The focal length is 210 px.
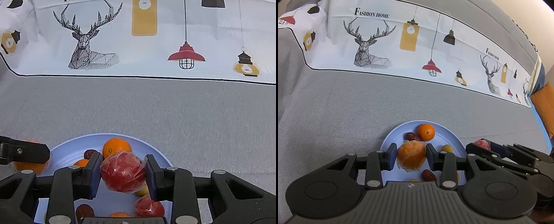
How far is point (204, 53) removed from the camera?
45.4 centimetres

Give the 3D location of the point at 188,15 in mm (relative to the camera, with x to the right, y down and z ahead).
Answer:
(122, -226, 462)

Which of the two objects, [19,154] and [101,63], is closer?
[19,154]

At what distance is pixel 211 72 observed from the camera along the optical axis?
0.425 m

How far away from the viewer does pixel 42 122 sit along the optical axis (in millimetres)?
360

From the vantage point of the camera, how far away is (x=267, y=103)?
0.344 metres

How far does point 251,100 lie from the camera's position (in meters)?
0.356

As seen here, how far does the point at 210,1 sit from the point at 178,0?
3.08 inches

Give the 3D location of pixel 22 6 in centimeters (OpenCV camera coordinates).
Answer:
(-33.9, -31.3, 51.4)

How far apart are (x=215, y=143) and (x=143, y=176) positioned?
0.671ft

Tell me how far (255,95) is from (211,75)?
101mm

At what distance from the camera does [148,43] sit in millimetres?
485

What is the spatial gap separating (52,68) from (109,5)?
0.217 m

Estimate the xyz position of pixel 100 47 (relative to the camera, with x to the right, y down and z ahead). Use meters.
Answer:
(-0.091, -0.160, 0.509)

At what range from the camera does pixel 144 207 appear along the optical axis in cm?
21.5

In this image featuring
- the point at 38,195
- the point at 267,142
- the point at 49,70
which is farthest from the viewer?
the point at 49,70

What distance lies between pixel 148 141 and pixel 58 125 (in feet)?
0.514

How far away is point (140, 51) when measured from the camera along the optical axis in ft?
1.590

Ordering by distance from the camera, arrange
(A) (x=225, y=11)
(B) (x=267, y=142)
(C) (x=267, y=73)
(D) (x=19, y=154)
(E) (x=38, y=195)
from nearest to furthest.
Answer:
(E) (x=38, y=195) → (D) (x=19, y=154) → (B) (x=267, y=142) → (C) (x=267, y=73) → (A) (x=225, y=11)

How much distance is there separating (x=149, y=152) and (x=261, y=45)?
38.4 centimetres

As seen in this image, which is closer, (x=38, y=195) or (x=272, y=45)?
(x=38, y=195)

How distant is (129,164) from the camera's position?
13.0 cm
